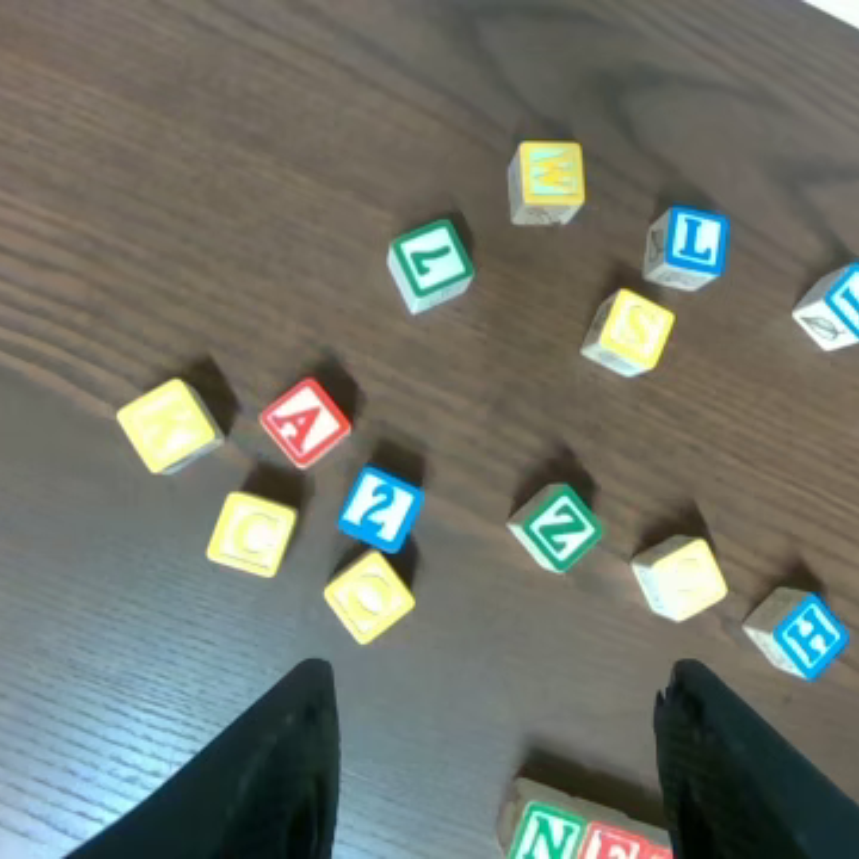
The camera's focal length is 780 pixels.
(1) Where is the yellow-faced cube at (368, 595) left-right relative to the gripper fingers, and how far?
Solution: left by 5.3 centimetres
(2) Before grasping the green-edged cube at (430, 266), should you move the gripper right? (yes/no)
Solution: no
(3) If the gripper moves 9 centimetres in the direction it points, is it still short of the yellow-faced cube at (368, 595), or not? (yes/no)
Solution: yes
(4) What is the forward (approach-axis) distance from the jaw tips to the green-edged cube at (430, 266)?
Solution: 27.8 centimetres
